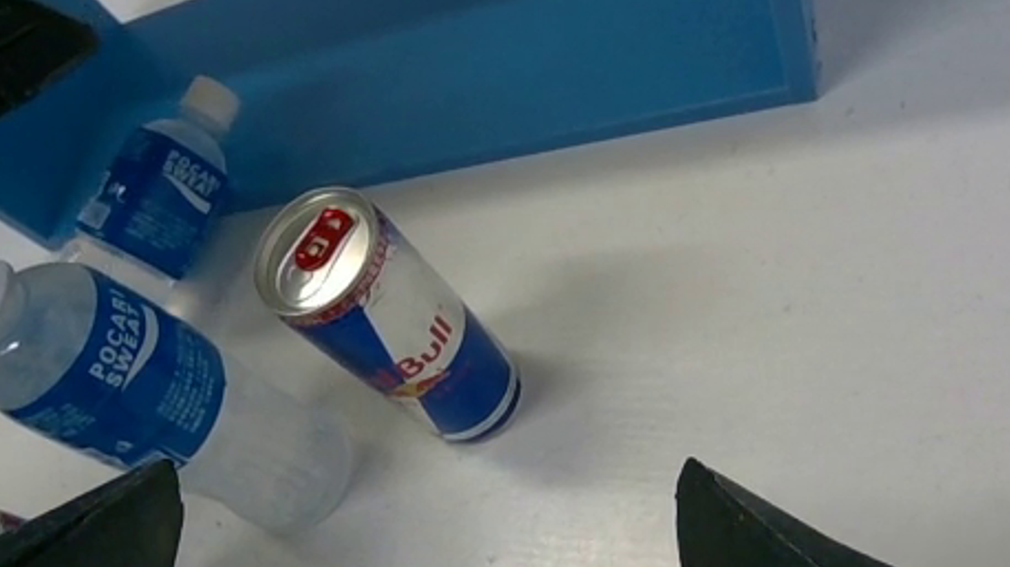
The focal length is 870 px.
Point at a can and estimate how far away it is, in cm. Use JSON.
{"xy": [340, 274], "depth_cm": 29.3}
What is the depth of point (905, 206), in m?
0.35
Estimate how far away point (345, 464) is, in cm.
42.0
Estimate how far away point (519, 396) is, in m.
0.40
